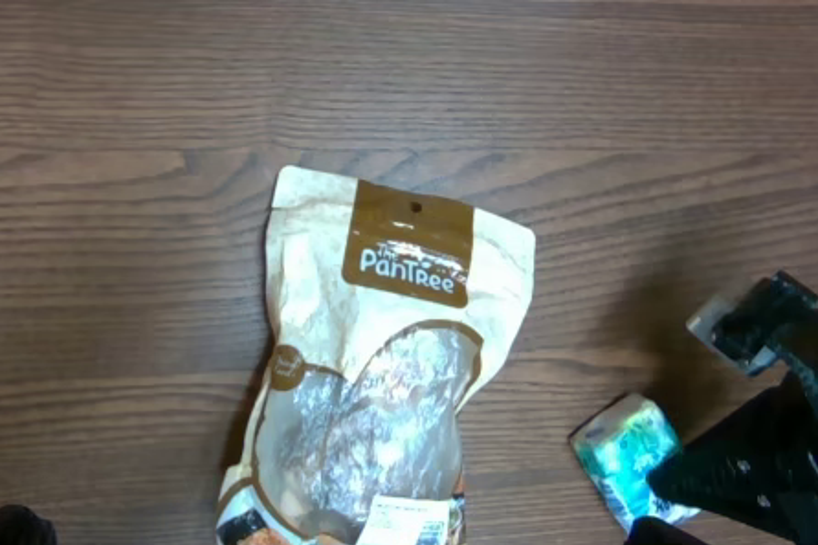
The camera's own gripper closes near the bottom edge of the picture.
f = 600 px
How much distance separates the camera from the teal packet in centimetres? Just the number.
34.7
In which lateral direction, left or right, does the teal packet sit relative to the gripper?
right
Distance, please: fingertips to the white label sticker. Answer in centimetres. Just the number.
22.9
